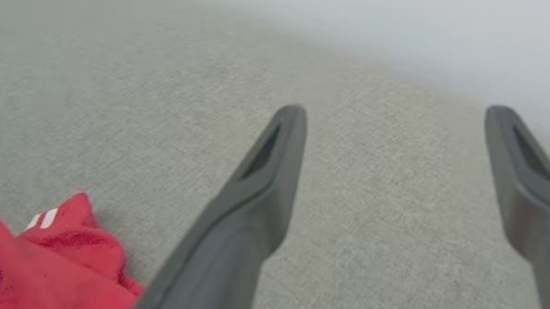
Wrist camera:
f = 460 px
Prompt: Which of point (114, 208) and point (427, 41) is at the greater distance from the camera?
Response: Point (427, 41) sits farther back.

Prompt: Find the distance between point (158, 173) and the camera. In mm, please.
Response: I'd estimate 352mm.

Prompt: Please give distance of point (158, 173) from point (417, 28). In mm, please.
Response: Roughly 399mm in a straight line.

Prompt: does point (411, 187) exceed 500mm in distance from the camera
Response: Nope.

Prompt: Taking depth into account, what's the distance between point (107, 123) and point (411, 187) in mm?
Response: approx 245mm

Prompt: is the camera less than 300mm away from point (43, 11)
Response: Nope.

Prompt: From the camera's point of view, is point (107, 123) or point (417, 28) farther away?
Response: Point (417, 28) sits farther back.

Prompt: Tell me the distance between point (427, 41) and point (43, 11). In mm, please.
Response: roughly 469mm

